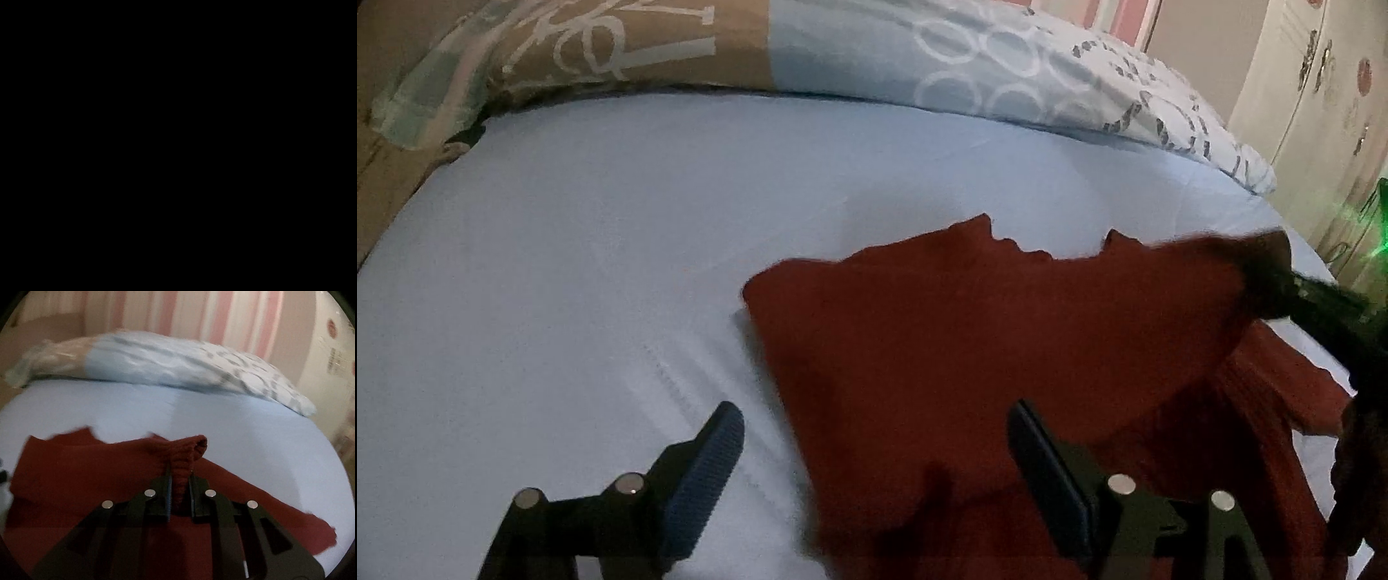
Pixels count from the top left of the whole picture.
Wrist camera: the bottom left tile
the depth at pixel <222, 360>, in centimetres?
50.0 centimetres

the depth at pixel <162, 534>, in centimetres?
12.2 centimetres

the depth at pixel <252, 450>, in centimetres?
29.2 centimetres

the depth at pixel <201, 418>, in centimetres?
35.4 centimetres

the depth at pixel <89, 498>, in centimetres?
14.1 centimetres

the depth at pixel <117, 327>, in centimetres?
102.0 centimetres

